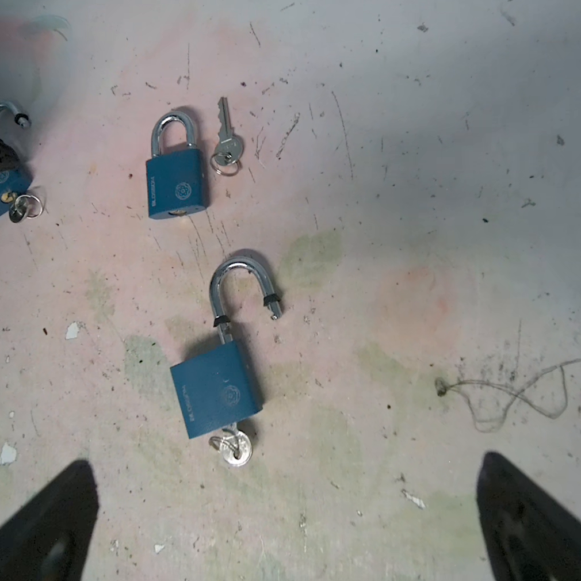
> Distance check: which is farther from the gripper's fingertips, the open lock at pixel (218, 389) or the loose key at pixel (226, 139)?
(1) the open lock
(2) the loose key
2
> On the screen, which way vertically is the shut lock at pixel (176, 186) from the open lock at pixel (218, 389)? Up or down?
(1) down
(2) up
2
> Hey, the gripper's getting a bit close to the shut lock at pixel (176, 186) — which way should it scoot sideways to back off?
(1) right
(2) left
1
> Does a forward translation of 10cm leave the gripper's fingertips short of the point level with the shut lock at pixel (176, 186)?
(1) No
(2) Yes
2
